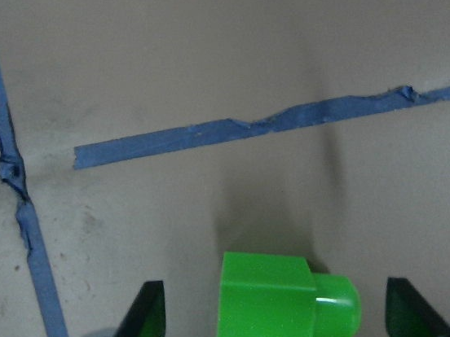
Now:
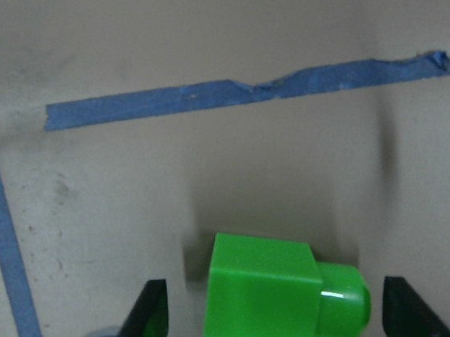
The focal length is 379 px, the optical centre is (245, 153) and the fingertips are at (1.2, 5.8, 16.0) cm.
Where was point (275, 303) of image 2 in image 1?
[277, 310]
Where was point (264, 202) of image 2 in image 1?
[263, 222]
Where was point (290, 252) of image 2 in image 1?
[288, 265]
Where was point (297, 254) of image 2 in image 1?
[294, 266]
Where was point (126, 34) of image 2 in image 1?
[140, 85]
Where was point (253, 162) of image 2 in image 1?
[252, 188]
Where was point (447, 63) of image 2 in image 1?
[414, 95]
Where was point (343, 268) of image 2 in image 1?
[335, 276]
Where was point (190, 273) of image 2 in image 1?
[202, 287]
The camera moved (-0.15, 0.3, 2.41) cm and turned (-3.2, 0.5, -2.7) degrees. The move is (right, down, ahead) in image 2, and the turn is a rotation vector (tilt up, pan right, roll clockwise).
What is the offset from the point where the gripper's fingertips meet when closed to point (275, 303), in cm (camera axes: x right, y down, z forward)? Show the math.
Same point in image 1: (277, 310)
Lens distortion: small
Without the rotation = (277, 310) rotated by (3.2, -0.5, 2.7) degrees = (266, 287)
Disparity in y = 287 - 303 = -16 px
Pixels from centre = 287 - 153 = 134 px
Depth = (focal length * move down - pixels from centre * move ahead) / disparity = (379 * 0.3 - 134 * 2.41) / (-16) = (113.7 - 322.94) / (-16) = -209.24 / (-16) = 13.1 cm
Right of the camera = (x - centre x) * depth / focal length = (275 - 245) * 13.1 / 379 = 1.0 cm
Down from the camera = (y - centre y) * depth / focal length = (303 - 153) * 13.1 / 379 = 5.2 cm
Offset = (right, down, depth) - fingertips = (1.0, 5.2, 13.1) - (1.2, 5.8, 16.0) = (-0.2, -0.6, -2.9) cm
Between the fingers? maybe
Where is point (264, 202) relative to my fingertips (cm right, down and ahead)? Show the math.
Same point in image 1: (263, 222)
Lens distortion: small
Without the rotation = (263, 222) rotated by (3.2, -0.5, 2.7) degrees = (257, 201)
Disparity in x = 257 - 264 = -7 px, too small to triangulate
Estimated depth: about 15.3 cm
Right of the camera = (x - centre x) * depth / focal length = (264 - 245) * 15.3 / 379 = 0.8 cm
Down from the camera = (y - centre y) * depth / focal length = (202 - 153) * 15.3 / 379 = 2.0 cm
Offset = (right, down, depth) - fingertips = (0.8, 2.0, 15.3) - (1.2, 5.8, 16.0) = (-0.4, -3.8, -0.7) cm
Between the fingers? no
